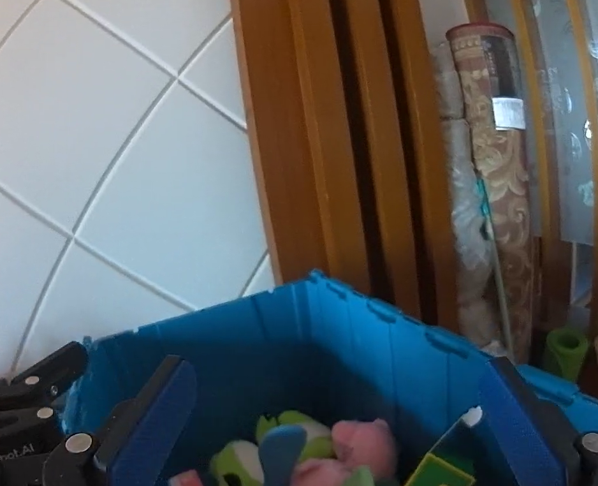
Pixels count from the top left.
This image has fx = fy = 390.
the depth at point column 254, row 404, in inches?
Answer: approximately 25 inches
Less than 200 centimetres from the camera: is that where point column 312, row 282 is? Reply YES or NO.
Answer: YES
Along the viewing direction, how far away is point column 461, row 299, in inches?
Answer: approximately 42 inches
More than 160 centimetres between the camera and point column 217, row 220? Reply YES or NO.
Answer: NO
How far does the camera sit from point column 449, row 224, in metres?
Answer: approximately 1.01 metres
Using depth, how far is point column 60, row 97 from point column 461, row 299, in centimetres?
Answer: approximately 116 centimetres
